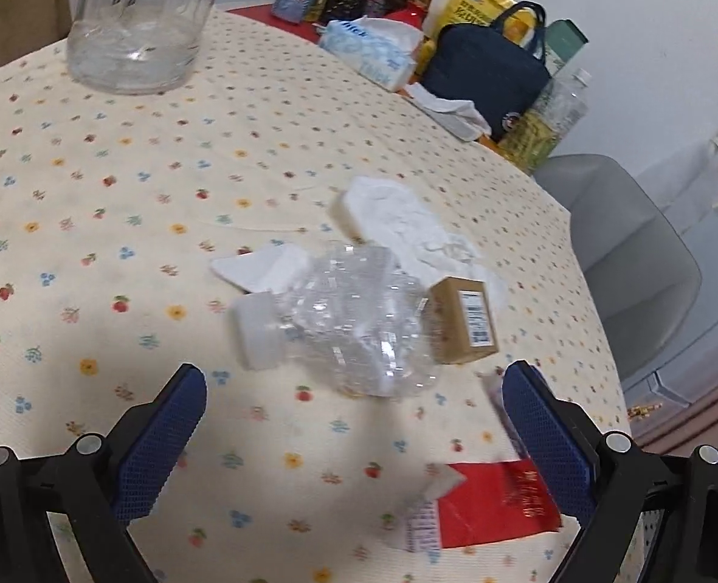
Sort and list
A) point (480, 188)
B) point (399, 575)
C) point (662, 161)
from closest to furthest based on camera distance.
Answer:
point (399, 575) < point (480, 188) < point (662, 161)

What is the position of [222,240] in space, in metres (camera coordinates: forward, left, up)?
(0.187, 0.072, 0.026)

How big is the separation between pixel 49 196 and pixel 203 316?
0.11 m

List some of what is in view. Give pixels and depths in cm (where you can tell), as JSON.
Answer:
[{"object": "tissue box", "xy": [370, 49], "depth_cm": 45.1}, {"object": "crushed clear plastic bottle", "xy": [352, 322]}, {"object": "small brown box", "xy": [462, 319], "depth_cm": 20.2}, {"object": "navy bag", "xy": [492, 67], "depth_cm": 55.6}, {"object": "torn red wrapper", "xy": [492, 498], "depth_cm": 17.2}, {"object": "flower-print table", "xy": [48, 236], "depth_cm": 13.0}]

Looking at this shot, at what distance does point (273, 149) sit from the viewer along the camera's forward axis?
0.26m

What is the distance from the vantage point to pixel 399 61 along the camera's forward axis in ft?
1.49

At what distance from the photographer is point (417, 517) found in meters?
0.15

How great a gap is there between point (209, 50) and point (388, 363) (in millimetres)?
369

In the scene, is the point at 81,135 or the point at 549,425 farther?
the point at 81,135

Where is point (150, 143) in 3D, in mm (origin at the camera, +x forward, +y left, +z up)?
(198, 133, 92)

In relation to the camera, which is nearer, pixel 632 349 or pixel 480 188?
pixel 480 188

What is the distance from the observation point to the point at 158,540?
0.09 m

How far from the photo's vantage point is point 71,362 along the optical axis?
11.1cm

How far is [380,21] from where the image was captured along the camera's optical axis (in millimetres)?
448

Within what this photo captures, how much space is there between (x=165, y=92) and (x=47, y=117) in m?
0.10

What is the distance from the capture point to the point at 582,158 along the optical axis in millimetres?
680

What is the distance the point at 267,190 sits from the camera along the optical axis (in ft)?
0.75

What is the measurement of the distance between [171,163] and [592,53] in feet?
3.61
